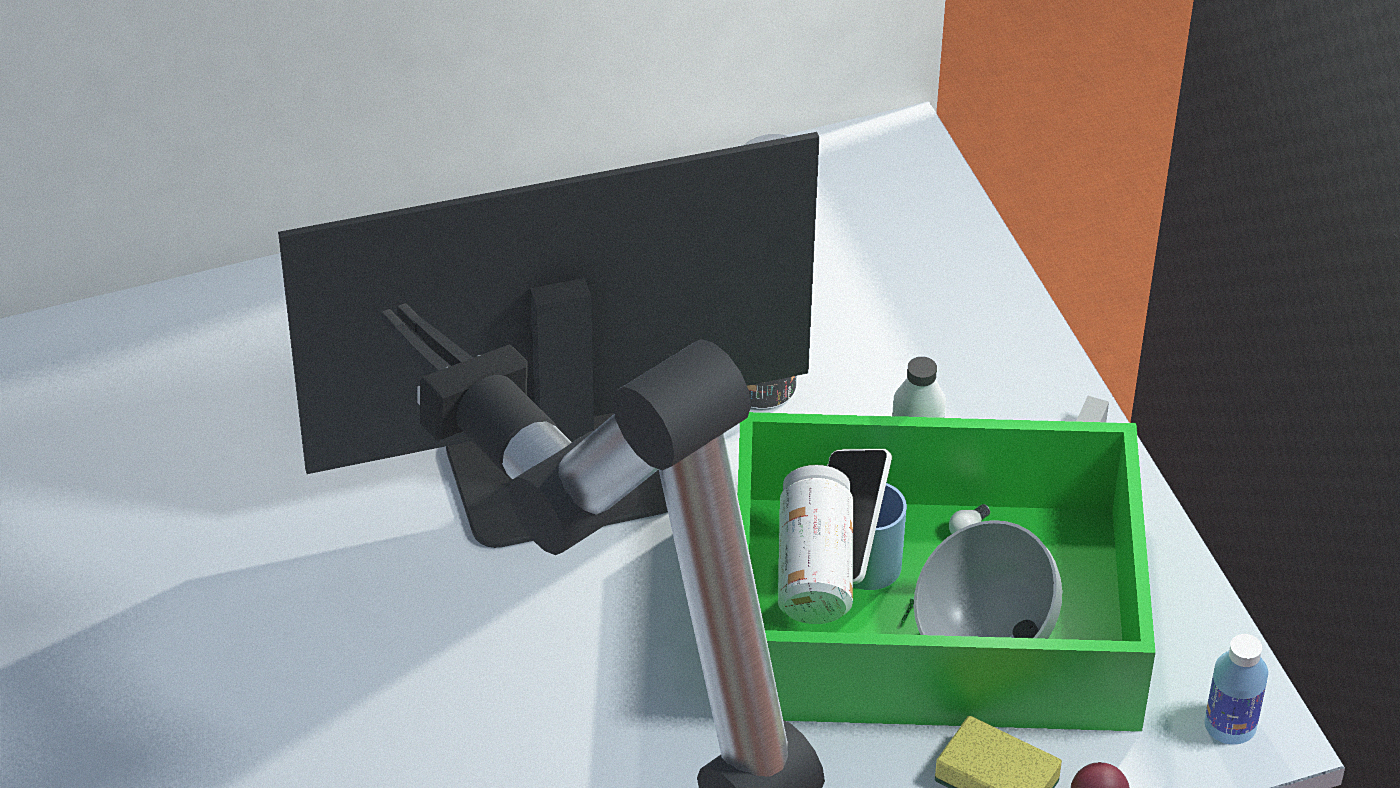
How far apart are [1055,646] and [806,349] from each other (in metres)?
0.46

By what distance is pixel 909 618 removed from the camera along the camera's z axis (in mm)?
3265

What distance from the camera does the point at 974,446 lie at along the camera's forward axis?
330.7cm

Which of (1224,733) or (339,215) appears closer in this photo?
(1224,733)

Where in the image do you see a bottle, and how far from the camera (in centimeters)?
(1237, 691), 310.4 centimeters

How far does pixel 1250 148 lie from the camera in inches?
151.02

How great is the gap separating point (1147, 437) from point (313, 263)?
1608 mm

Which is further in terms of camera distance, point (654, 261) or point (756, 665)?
point (654, 261)

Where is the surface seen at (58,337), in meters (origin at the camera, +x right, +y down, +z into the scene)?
(-0.695, -0.061, 3.536)

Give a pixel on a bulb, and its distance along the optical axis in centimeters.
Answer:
(968,517), 332.0 centimeters

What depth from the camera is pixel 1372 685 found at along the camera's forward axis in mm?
3873

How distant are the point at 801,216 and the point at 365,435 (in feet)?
1.61

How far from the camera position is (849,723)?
3.17 m

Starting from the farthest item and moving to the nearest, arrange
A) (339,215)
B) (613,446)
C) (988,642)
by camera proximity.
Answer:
(339,215), (988,642), (613,446)

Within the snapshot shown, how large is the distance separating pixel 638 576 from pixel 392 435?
0.940 ft

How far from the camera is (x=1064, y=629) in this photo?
3.26 metres

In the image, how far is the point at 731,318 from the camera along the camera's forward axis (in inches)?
130.13

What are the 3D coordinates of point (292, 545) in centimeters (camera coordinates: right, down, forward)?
(-41.6, 15.5, 333.0)

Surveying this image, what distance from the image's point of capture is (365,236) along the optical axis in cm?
308.6
